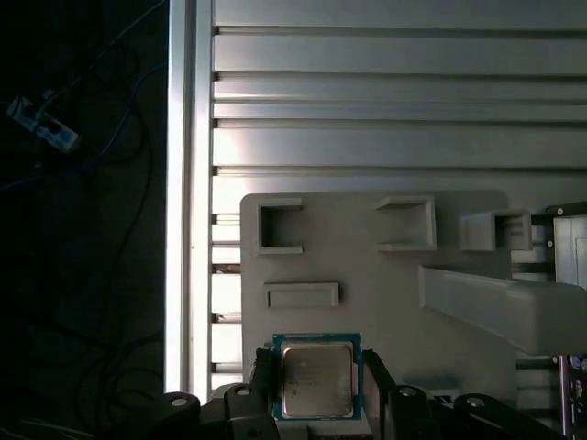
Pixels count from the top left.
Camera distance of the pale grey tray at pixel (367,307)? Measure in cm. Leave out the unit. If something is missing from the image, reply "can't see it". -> 28.7
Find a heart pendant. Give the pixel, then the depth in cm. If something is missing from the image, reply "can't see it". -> can't see it
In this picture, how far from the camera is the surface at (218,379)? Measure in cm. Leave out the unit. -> 29.0
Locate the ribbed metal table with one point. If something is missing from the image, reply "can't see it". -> (367,92)
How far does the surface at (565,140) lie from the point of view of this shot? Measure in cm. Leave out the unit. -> 30.3
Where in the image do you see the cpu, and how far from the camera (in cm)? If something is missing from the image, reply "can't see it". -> (316,378), 14.8 cm
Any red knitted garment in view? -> Nope.
